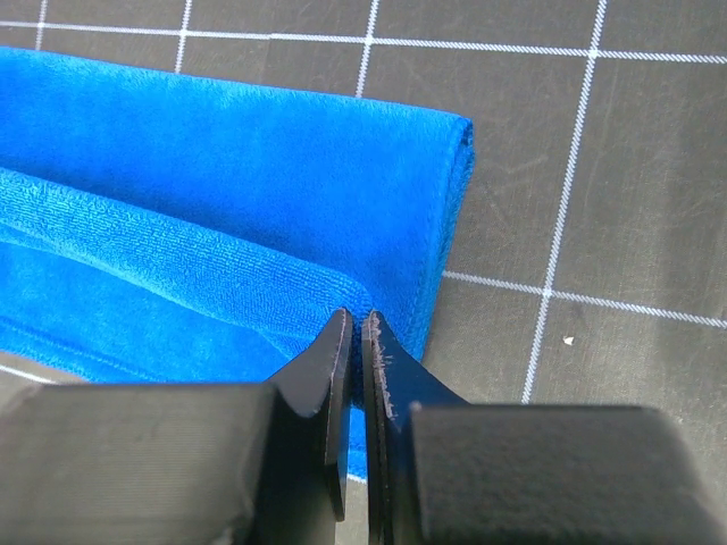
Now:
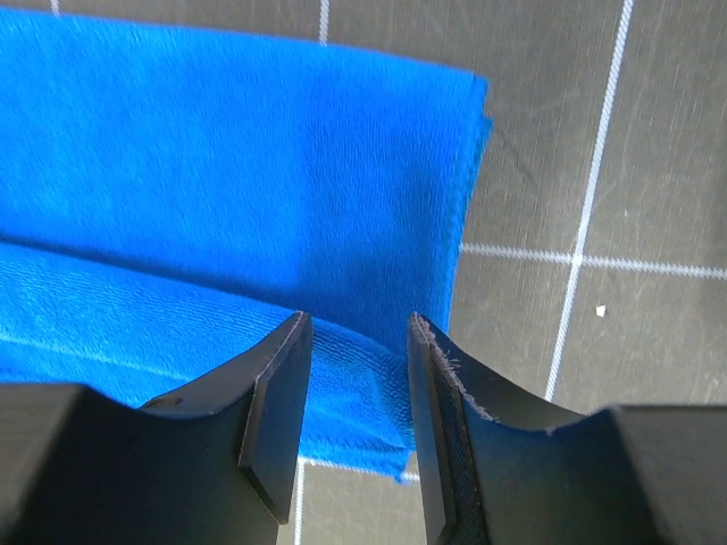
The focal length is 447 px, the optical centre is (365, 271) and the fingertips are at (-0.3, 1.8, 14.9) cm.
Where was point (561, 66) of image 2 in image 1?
[534, 137]
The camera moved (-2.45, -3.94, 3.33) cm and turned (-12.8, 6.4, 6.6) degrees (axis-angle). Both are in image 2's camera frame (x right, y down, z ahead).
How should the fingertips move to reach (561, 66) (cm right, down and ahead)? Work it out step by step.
In image 1: (534, 137)
Lens distortion: small
Without the rotation = (534, 137) rotated by (12.8, -6.4, -6.6) degrees = (470, 8)
Parallax in x = 470 - 561 = -91 px
Pixels from centre = 470 - 365 = 105 px
Depth = (focal length × move right - pixels from centre × move ahead) / parallax = (447 × (-2.45) - 105 × 3.33) / (-91) = (-1095.15 - 349.65) / (-91) = -1444.8 / (-91) = 15.9 cm
Right of the camera ≈ 7.1 cm
Down from the camera ≈ -7.4 cm
From the fingertips = (right, down, depth) - fingertips = (7.1, -7.4, 15.9) - (-0.3, 1.8, 14.9) = (7.4, -9.2, 1.0) cm
Is that point where the fingertips would close? no
